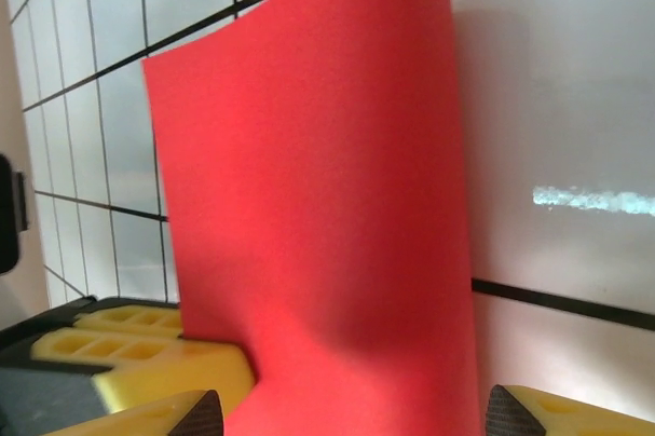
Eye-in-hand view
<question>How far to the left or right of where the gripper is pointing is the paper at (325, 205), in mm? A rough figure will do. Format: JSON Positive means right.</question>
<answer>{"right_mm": -7}</answer>
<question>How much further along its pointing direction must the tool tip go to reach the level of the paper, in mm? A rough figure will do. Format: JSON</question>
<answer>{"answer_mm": 30}</answer>
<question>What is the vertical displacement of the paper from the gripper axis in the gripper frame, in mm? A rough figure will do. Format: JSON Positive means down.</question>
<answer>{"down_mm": -36}</answer>
